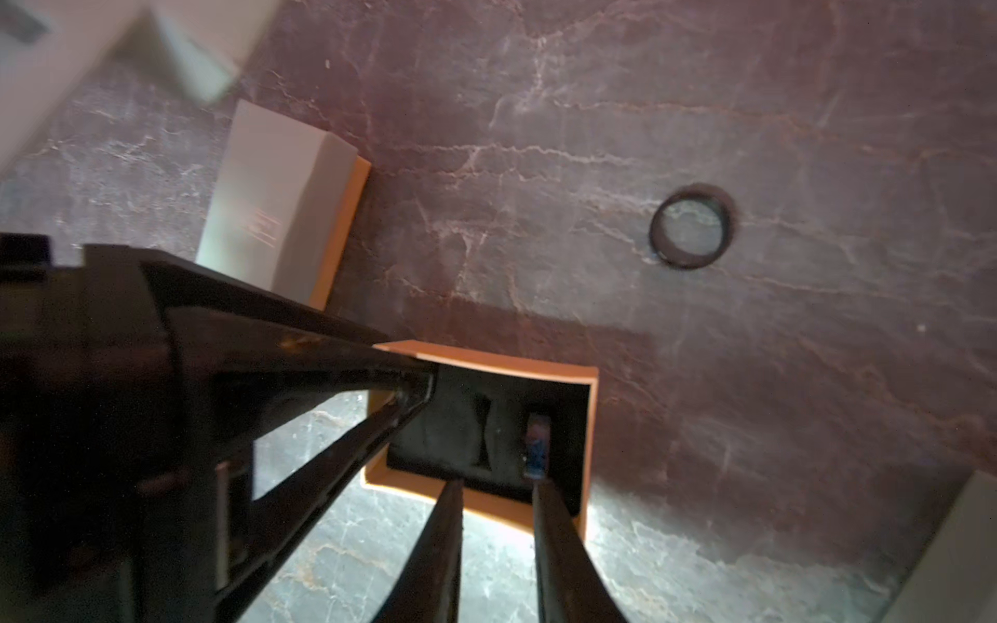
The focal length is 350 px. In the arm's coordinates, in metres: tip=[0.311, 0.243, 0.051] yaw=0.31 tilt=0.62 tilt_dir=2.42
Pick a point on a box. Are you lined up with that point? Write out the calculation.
Box: pixel (514, 513)
Going straight down, the gripper lands at: (519, 468)
Error right in the image ≈ -0.001 m
Error up in the image ≈ -0.012 m
Image right, in the arm's axes = (cos(yaw), sin(yaw)) = (cos(0.31), sin(0.31)) = (0.952, 0.305)
Image up, in the arm's axes = (-sin(yaw), cos(yaw)) = (-0.305, 0.952)
Move = error right × image right + error up × image up = -0.001 × (0.952, 0.305) + (-0.012) × (-0.305, 0.952) = (0.003, -0.012) m
New position = tip + move = (0.311, 0.243) + (0.003, -0.012) = (0.314, 0.231) m
Length of the move = √(0.003² + (-0.012)²) = 0.012 m
Lined up (within 0.02 m)? 0.012 < 0.02, so yes
